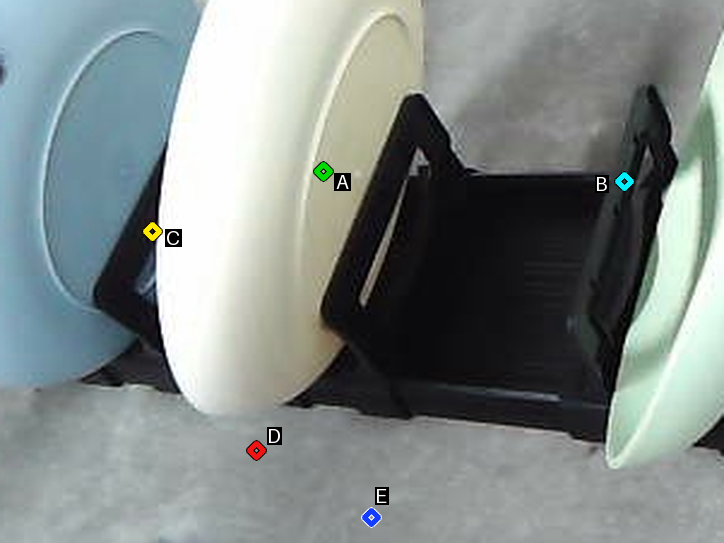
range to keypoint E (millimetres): 432
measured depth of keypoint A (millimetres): 364
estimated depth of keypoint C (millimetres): 489
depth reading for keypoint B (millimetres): 369
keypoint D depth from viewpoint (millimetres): 483
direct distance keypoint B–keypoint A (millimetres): 102
